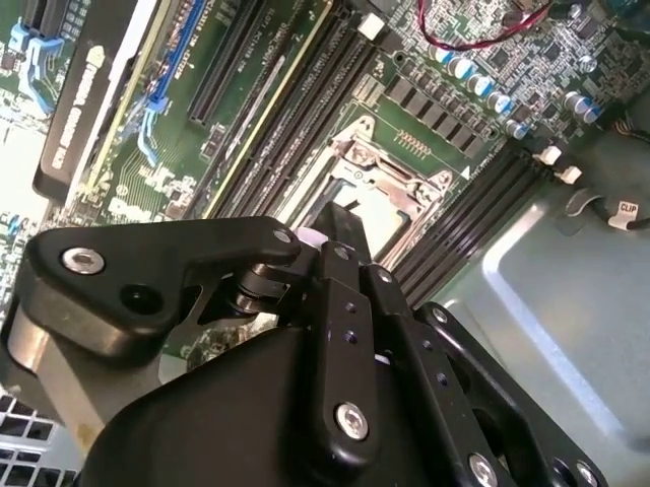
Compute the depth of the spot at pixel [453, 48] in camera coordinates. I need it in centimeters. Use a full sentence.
The camera is separated from the spot at pixel [453, 48] by 17.6 cm.

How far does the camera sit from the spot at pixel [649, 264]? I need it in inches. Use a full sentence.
The spot at pixel [649, 264] has a depth from the camera of 7.2 in.

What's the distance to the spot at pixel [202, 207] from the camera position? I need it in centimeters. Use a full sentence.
Along the camera's viewing axis, the spot at pixel [202, 207] is 20.1 cm out.

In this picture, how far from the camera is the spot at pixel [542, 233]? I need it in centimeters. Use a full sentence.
In camera coordinates, the spot at pixel [542, 233] has a depth of 23.2 cm.

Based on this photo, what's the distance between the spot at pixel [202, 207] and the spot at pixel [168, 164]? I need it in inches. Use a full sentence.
The Euclidean distance from the spot at pixel [202, 207] to the spot at pixel [168, 164] measures 1.0 in.

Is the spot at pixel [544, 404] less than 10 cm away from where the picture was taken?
no

